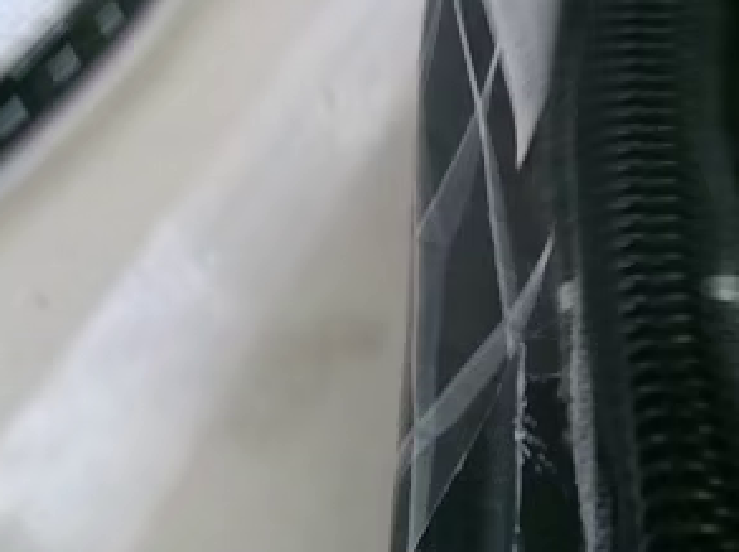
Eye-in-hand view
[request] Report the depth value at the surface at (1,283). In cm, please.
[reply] 26.8 centimeters
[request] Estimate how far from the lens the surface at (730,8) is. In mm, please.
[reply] 75 millimeters
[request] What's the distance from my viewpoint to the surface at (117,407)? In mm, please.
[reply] 214 millimeters
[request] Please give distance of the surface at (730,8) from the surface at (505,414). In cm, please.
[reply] 3.7 centimeters
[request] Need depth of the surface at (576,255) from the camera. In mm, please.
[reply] 68 millimeters
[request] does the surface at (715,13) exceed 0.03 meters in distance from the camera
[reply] yes
